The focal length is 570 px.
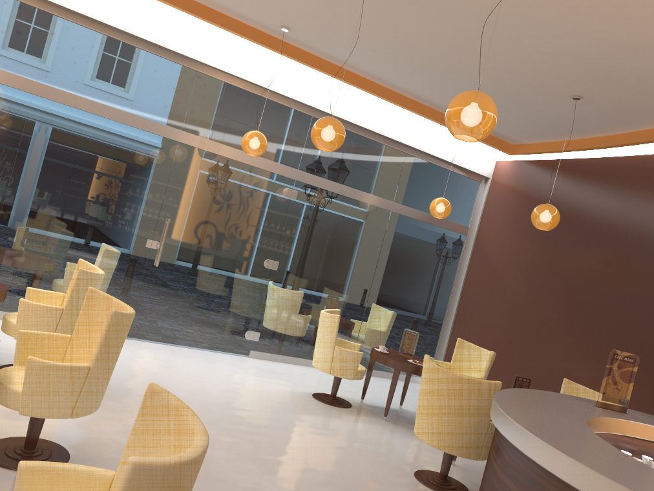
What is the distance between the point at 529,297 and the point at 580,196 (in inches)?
61.0

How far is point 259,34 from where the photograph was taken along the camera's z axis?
6.82 meters

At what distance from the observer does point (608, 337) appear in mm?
6828

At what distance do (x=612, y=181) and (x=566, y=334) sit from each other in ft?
6.70

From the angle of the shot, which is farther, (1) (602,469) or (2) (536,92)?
(2) (536,92)

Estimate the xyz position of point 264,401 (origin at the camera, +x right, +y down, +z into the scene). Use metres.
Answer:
(-0.65, 1.61, 5.93)

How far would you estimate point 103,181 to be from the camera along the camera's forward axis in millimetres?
6687

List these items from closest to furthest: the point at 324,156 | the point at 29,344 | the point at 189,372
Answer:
1. the point at 29,344
2. the point at 189,372
3. the point at 324,156

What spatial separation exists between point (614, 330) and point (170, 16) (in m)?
6.41

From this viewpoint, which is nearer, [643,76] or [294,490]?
[294,490]

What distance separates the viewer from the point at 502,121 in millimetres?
7866

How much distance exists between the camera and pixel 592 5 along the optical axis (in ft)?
14.4

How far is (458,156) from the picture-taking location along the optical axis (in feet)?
29.4

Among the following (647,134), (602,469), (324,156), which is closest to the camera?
(602,469)

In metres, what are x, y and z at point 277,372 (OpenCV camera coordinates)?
(-0.63, 1.63, 7.35)

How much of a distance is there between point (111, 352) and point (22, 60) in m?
4.32

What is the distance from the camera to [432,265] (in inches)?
357

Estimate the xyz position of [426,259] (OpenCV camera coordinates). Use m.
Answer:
(1.56, 0.22, 9.00)

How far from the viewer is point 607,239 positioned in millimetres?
7195

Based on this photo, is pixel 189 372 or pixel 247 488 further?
pixel 189 372

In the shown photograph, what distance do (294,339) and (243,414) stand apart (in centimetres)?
280

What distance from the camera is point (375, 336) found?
28.6ft

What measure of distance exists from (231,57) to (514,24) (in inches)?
140
